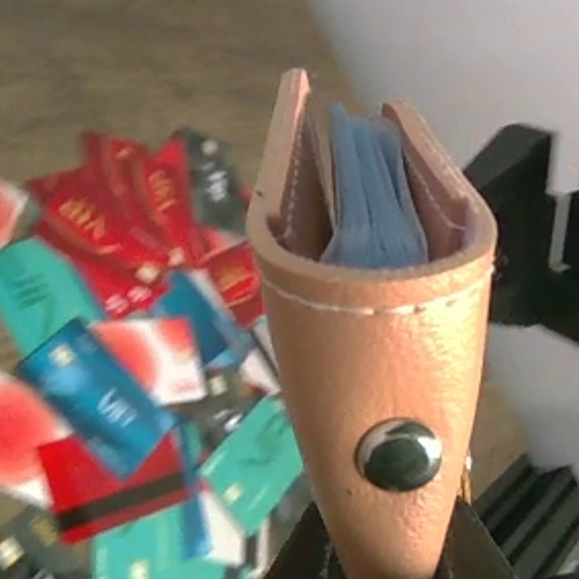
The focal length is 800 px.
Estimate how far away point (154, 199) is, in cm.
55.3
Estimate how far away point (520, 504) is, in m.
0.751
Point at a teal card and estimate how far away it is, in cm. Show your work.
Location: (256, 465)
Opposite edges: (229, 436), (288, 490)
Size in the image = √((288 − 229)² + (490 − 436)²) = 80 px
True size ≈ 5.5 cm
Distance from the camera = focal length × true size ÷ size in the image = 800 × 5.5 ÷ 80 = 55.0 cm
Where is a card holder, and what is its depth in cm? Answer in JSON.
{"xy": [373, 316], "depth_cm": 6.0}
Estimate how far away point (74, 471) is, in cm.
42.5
